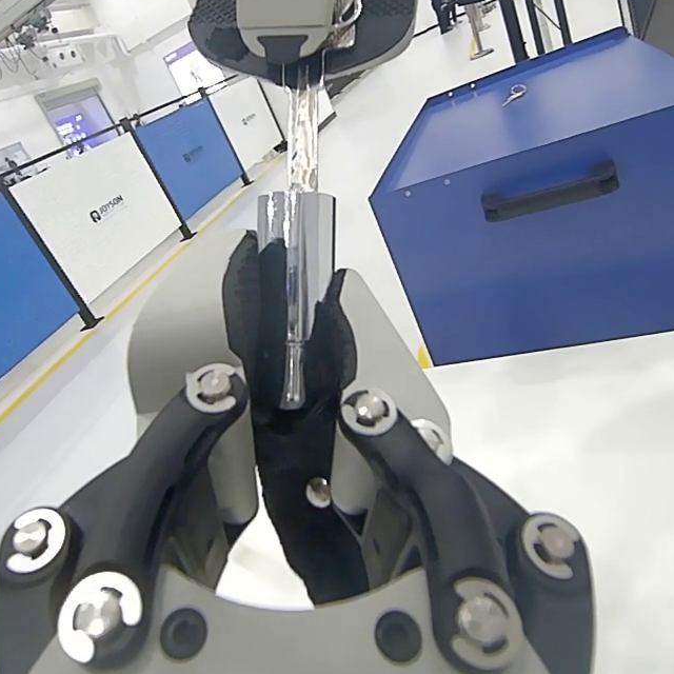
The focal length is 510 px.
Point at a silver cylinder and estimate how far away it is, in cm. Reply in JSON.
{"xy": [298, 219], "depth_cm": 11.9}
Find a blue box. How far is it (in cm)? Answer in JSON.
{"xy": [602, 203], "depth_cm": 55.3}
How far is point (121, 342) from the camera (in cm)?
299.3
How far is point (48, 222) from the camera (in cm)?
338.4
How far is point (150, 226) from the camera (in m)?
4.26
